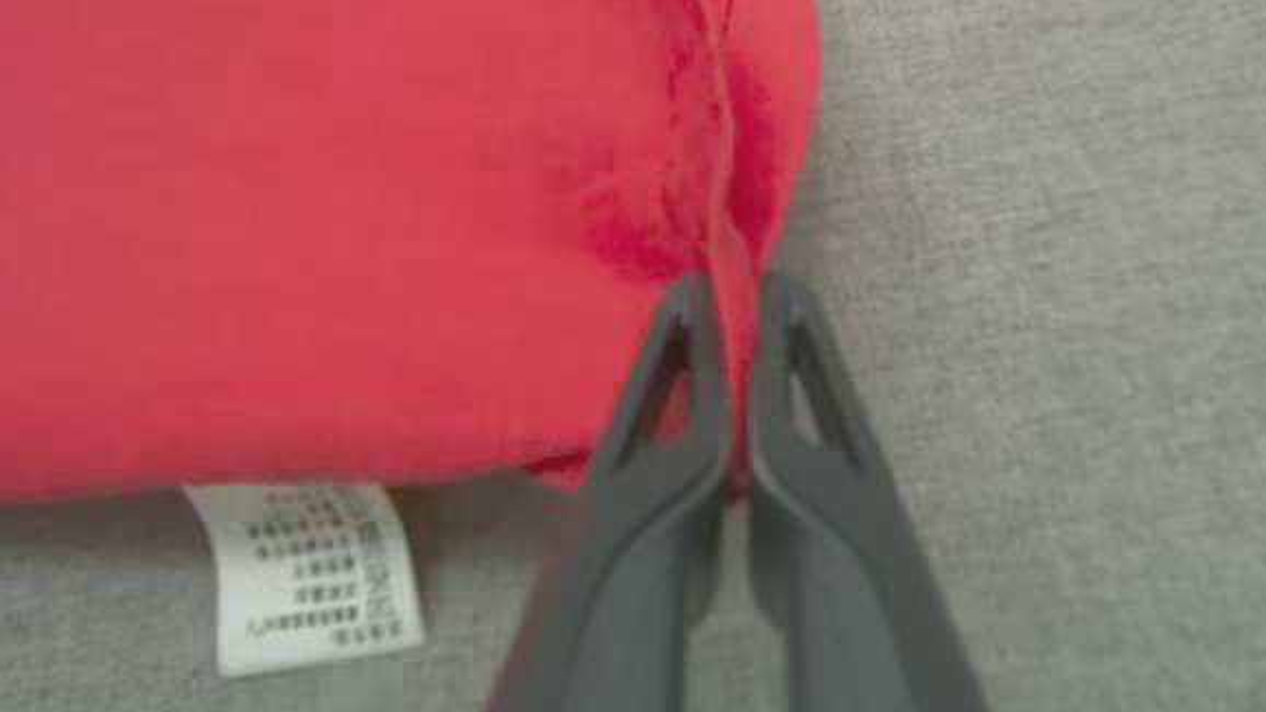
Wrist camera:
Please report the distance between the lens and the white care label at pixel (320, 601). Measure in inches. 5.0 inches.
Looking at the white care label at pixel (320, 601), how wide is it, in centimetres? Around 2.4 centimetres across.
